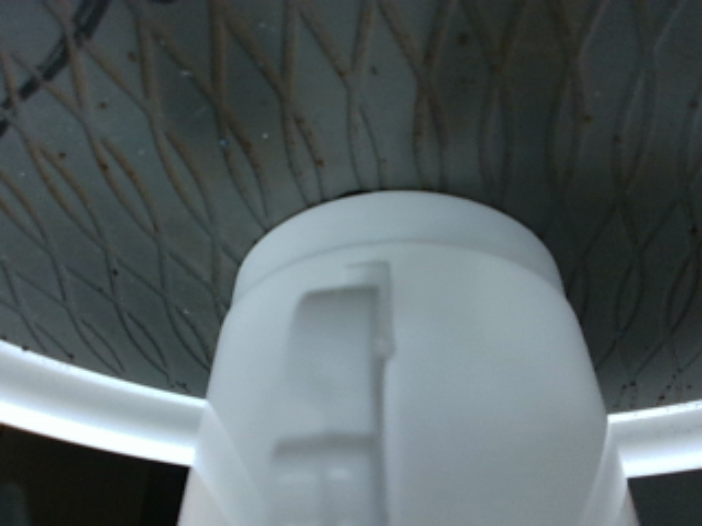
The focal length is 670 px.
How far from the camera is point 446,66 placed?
9.3 centimetres

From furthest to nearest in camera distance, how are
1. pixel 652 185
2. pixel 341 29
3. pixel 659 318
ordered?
pixel 659 318
pixel 652 185
pixel 341 29

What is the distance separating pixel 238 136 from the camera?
0.335ft

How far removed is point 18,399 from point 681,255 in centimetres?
13.8

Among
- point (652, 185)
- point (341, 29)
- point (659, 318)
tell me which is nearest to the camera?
point (341, 29)

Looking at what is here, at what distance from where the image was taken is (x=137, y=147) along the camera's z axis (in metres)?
0.104

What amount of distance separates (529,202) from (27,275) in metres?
0.093

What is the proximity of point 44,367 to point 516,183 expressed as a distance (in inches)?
4.27

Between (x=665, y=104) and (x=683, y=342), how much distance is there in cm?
6.6

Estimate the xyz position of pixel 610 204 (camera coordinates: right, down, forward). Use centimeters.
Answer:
(4.2, -1.0, 11.3)

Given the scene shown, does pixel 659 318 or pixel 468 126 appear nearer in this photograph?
pixel 468 126

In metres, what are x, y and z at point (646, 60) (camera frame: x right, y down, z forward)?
(0.038, -0.027, 0.092)

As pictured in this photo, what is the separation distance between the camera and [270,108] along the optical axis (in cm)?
9.8

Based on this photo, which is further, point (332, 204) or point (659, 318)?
point (659, 318)

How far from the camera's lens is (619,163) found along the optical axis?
4.16 inches

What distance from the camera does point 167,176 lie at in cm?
10.8

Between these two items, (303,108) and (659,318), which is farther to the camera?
(659,318)

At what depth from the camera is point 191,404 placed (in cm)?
16.3

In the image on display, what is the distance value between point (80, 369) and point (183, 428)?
0.028 meters

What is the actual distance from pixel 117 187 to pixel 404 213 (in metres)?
0.047

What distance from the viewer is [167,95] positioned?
0.316ft

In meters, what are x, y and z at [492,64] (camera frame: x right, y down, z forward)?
(0.018, -0.027, 0.092)

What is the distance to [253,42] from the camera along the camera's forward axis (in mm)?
90
